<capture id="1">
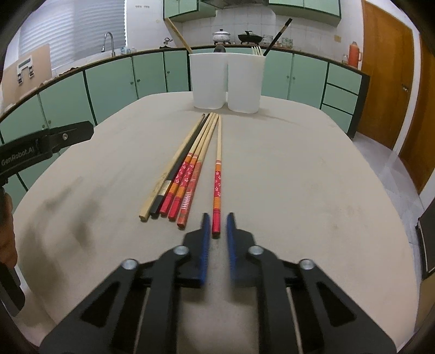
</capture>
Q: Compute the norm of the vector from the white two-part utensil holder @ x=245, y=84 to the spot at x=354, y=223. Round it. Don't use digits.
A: twenty-nine centimetres
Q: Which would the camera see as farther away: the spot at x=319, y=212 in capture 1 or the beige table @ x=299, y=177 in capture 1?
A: the beige table @ x=299, y=177 in capture 1
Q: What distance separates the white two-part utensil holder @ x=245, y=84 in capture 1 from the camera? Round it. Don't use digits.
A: twenty-eight centimetres
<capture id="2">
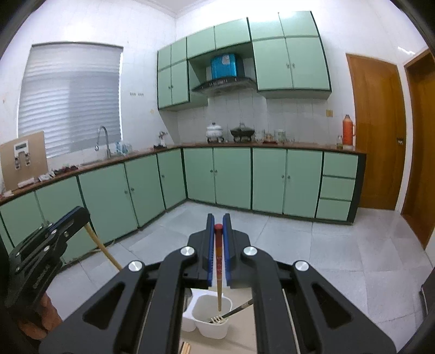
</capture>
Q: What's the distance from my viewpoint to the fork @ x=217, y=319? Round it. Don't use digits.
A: twenty-three centimetres
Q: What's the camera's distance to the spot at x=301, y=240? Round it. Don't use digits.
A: one hundred thirty-one centimetres
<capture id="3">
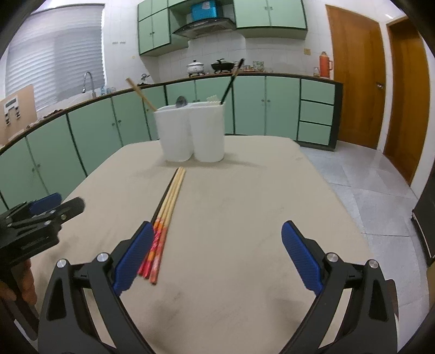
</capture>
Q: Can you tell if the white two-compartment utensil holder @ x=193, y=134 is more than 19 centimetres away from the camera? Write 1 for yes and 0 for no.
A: 1
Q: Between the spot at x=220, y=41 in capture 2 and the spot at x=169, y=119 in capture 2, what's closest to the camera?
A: the spot at x=220, y=41 in capture 2
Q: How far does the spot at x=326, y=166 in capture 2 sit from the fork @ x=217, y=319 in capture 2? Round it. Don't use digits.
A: one hundred fifty-five centimetres
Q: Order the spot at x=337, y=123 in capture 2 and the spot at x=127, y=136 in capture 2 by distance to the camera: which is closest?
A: the spot at x=337, y=123 in capture 2
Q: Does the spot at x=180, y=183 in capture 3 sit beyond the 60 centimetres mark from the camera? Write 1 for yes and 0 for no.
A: 0
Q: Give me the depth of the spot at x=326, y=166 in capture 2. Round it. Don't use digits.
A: one hundred thirty-three centimetres
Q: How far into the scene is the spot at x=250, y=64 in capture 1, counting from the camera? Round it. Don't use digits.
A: twenty-five centimetres
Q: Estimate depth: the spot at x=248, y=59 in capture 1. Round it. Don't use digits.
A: twenty-four centimetres
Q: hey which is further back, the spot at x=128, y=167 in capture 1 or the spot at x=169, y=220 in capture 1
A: the spot at x=128, y=167 in capture 1
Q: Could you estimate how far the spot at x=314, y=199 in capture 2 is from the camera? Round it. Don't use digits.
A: one hundred forty-seven centimetres
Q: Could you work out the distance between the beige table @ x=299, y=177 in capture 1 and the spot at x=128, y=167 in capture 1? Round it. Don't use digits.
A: twenty centimetres
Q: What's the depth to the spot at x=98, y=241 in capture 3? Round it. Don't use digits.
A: eighteen centimetres
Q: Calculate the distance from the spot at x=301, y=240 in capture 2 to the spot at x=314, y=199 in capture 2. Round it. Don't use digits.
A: forty-four centimetres
